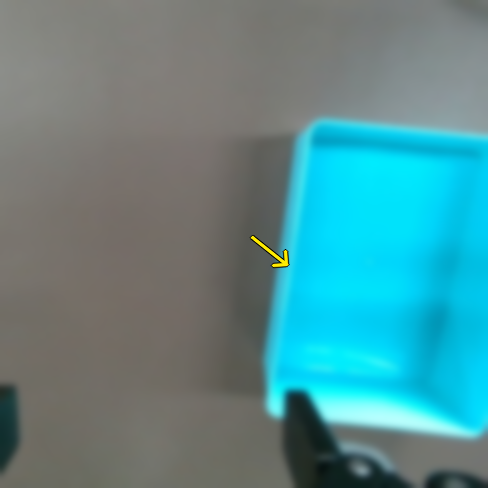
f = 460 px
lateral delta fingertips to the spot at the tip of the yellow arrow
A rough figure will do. right: 12 centimeters
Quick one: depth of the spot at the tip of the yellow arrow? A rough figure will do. 49 centimeters
